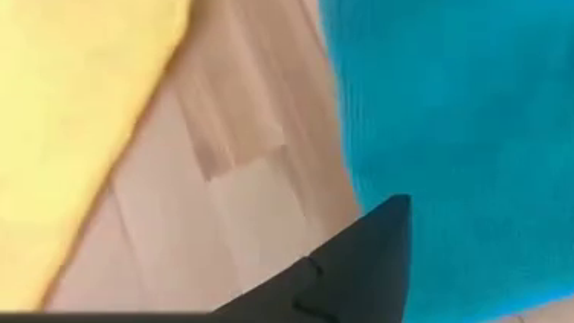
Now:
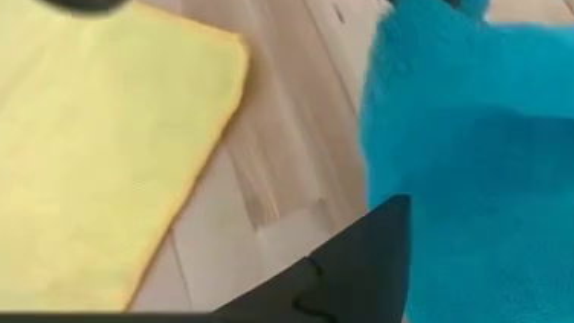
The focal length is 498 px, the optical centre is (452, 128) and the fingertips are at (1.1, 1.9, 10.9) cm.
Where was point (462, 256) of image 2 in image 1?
[442, 211]
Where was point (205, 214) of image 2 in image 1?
[148, 162]
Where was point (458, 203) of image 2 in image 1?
[440, 152]
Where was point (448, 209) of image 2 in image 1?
[433, 159]
